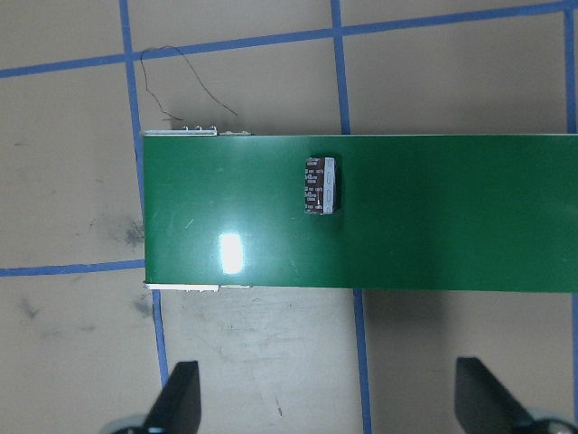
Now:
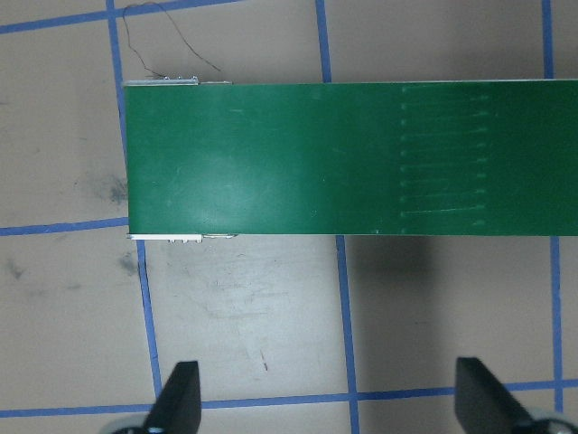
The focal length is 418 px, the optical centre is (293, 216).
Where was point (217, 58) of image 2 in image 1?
[234, 102]
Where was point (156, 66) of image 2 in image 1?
[174, 110]
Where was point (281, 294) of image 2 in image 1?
[296, 339]
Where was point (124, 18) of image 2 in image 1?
[141, 61]
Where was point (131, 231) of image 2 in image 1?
[147, 279]
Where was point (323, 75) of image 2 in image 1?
[341, 120]
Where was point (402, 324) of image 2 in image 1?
[419, 371]
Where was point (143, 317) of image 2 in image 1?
[157, 360]
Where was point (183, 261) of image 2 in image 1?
[198, 304]
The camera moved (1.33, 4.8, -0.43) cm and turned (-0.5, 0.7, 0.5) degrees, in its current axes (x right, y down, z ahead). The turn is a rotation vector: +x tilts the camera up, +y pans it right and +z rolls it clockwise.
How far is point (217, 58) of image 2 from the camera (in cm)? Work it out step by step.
Match in image 1: (234, 102)
Lens distortion: small
Corrected for the turn = (234, 102) rotated by (0.5, -0.7, -0.5) degrees = (228, 98)
Parallax in y = 98 - 58 = 40 px
Pixels from centre = 98 - 216 = -118 px
Depth = (focal length × move down - pixels from centre × move ahead) / parallax = (418 × 4.8 - (-118) × (-0.43)) / 40 = (2006.4 - 50.74) / 40 = 1955.66 / 40 = 48.9 cm
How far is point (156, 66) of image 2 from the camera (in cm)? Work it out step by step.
Match in image 1: (174, 110)
Lens distortion: small
Corrected for the turn = (174, 110) rotated by (0.5, -0.7, -0.5) degrees = (167, 107)
Parallax in y = 107 - 66 = 41 px
Pixels from centre = 107 - 216 = -109 px
Depth = (focal length × move down - pixels from centre × move ahead) / parallax = (418 × 4.8 - (-109) × (-0.43)) / 41 = (2006.4 - 46.87) / 41 = 1959.53 / 41 = 47.8 cm
